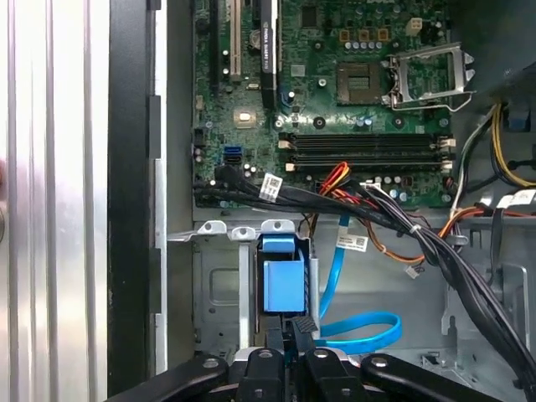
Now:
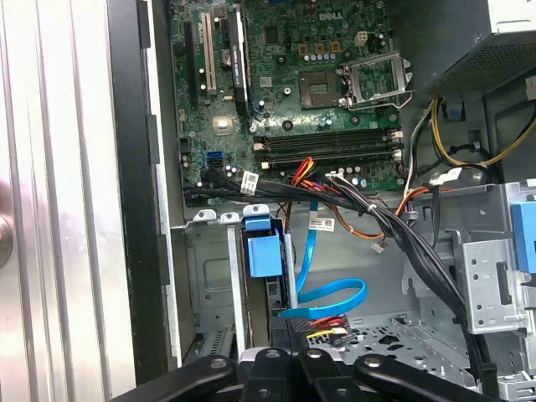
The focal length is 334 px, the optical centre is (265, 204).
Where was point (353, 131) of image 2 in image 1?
[395, 134]
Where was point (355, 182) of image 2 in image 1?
[394, 195]
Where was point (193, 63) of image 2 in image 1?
[217, 43]
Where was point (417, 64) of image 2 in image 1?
[481, 60]
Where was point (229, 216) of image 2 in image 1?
[242, 231]
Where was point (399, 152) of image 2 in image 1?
[449, 163]
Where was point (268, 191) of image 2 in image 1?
[292, 199]
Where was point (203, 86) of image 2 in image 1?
[225, 71]
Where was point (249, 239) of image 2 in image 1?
[266, 263]
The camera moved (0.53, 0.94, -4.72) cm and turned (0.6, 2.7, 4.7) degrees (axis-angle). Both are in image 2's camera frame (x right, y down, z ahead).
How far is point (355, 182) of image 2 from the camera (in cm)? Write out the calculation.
In image 1: (394, 195)
Lens distortion: small
Corrected for the turn = (394, 195) rotated by (-0.6, -2.7, -4.7) degrees = (375, 189)
Disparity in x = 375 - 355 = 20 px
Pixels from centre = 375 - 265 = 110 px
Depth = (focal length · move right - pixels from centre · move ahead) / disparity = (334 · 0.53 - 110 · (-4.72)) / 20 = (177.02 - (-519.2)) / 20 = 696.22 / 20 = 34.8 cm
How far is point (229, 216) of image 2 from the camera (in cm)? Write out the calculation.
In image 1: (242, 231)
Lens distortion: small
Corrected for the turn = (242, 231) rotated by (-0.6, -2.7, -4.7) degrees = (229, 237)
Disparity in y = 237 - 216 = 21 px
Pixels from centre = 237 - 204 = 33 px
Depth = (focal length · move down - pixels from centre · move ahead) / disparity = (334 · 0.94 - 33 · (-4.72)) / 21 = (313.96 - (-155.76)) / 21 = 469.72 / 21 = 22.4 cm
